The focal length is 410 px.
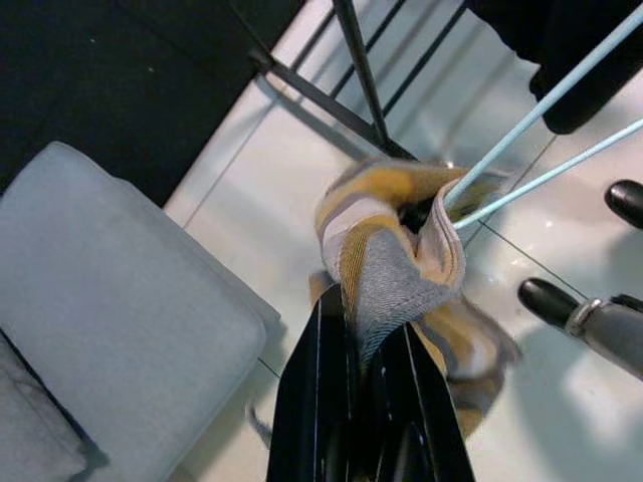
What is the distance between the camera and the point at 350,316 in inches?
3.10

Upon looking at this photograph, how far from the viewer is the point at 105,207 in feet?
2.327

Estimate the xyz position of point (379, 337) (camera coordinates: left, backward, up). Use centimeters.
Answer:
(-1.0, -7.5, -1.8)

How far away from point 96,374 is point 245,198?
18.90 inches

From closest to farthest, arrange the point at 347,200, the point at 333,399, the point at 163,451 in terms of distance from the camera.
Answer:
the point at 333,399 < the point at 347,200 < the point at 163,451

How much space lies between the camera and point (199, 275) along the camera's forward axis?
0.681 meters

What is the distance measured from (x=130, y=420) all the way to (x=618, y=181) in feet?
3.270

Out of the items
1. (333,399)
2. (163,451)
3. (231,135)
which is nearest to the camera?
(333,399)

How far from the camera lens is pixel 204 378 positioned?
2.095ft

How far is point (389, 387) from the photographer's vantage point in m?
0.070

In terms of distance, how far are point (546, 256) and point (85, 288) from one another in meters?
0.874

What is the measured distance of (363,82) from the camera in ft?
1.684

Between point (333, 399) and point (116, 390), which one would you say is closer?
point (333, 399)

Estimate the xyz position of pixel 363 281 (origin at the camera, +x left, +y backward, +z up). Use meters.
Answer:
(-0.007, -0.081, -0.008)

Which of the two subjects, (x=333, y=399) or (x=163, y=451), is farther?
(x=163, y=451)

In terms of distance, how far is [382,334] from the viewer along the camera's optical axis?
75mm

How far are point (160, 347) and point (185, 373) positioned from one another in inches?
2.30

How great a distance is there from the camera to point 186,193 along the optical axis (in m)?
1.014

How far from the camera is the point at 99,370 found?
0.670 metres

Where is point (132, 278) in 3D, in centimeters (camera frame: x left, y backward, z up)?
(32.1, -67.1, -6.4)

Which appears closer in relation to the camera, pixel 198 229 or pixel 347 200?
pixel 347 200

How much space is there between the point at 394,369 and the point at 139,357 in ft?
2.260

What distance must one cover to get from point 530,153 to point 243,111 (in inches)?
25.90
